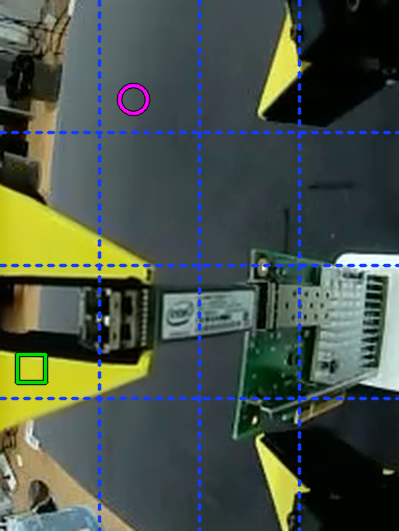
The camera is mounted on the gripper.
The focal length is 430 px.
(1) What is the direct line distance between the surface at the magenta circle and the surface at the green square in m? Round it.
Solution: approx 0.40 metres
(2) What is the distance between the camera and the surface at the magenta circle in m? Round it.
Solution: 0.43 metres or so.
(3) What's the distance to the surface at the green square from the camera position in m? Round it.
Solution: It's about 0.10 metres away.
